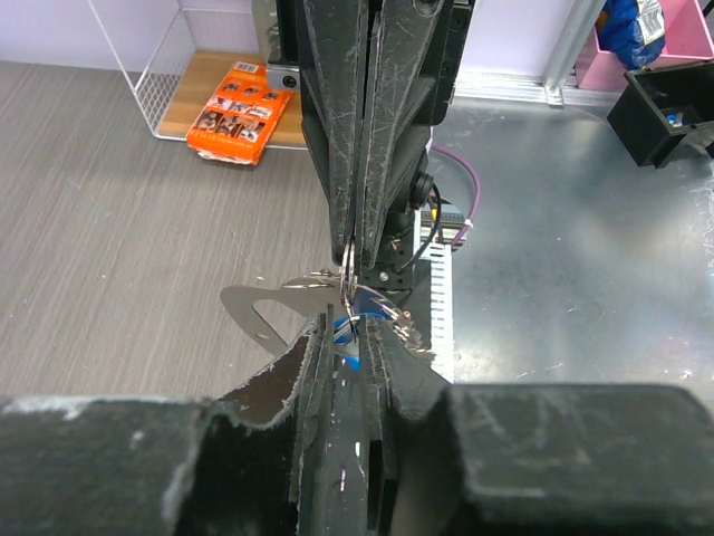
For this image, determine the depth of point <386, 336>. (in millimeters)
115

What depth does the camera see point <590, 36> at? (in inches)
26.0

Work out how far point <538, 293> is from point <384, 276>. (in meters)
0.187

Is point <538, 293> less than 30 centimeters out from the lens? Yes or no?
no

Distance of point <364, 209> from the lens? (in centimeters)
13.2

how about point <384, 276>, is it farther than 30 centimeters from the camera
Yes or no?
yes

